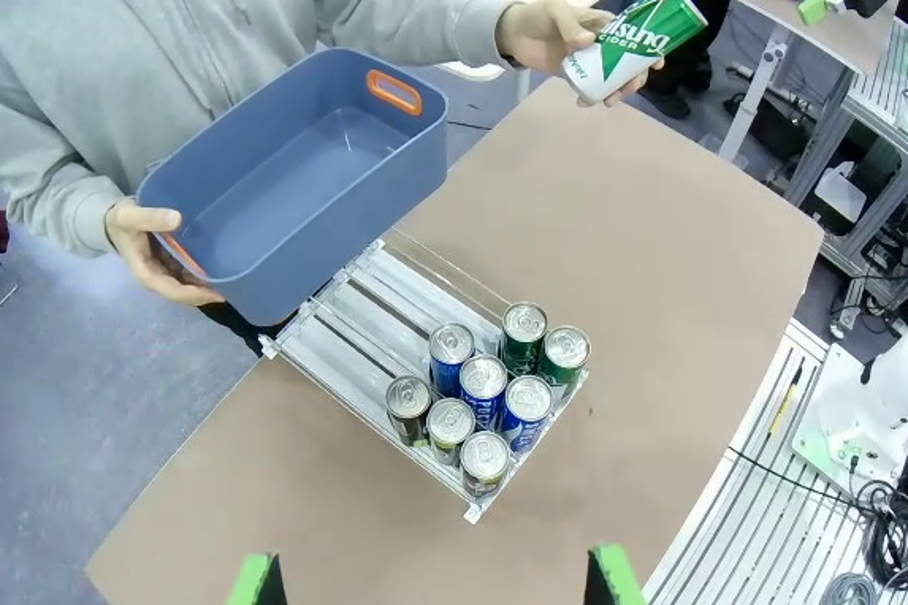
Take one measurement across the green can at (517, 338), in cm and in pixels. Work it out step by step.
True size: about 4.4 cm
Opposite edges: (502, 337), (542, 340)
Size in pixels = sqrt((542 - 502)^2 + (340 - 337)^2) = 40 px
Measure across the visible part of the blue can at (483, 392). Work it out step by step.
True size: about 4.5 cm
Opposite edges: (461, 392), (504, 392)
Size in pixels = 504 - 461 = 43 px
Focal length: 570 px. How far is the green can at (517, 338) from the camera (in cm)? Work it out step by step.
Depth = focal length * true size / size in pixels = 570 * 4.4 / 40 = 62.7 cm
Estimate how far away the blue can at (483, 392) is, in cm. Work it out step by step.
Depth = focal length * true size / size in pixels = 570 * 4.5 / 43 = 59.7 cm
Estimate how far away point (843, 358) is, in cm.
87.9
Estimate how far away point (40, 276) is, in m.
1.955
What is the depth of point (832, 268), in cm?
184.8
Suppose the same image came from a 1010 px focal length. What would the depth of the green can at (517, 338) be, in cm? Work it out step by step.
Depth = focal length * true size / size in pixels = 1010 * 4.4 / 40 = 111.1 cm
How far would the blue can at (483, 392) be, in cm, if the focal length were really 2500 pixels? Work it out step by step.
Depth = focal length * true size / size in pixels = 2500 * 4.5 / 43 = 261.6 cm
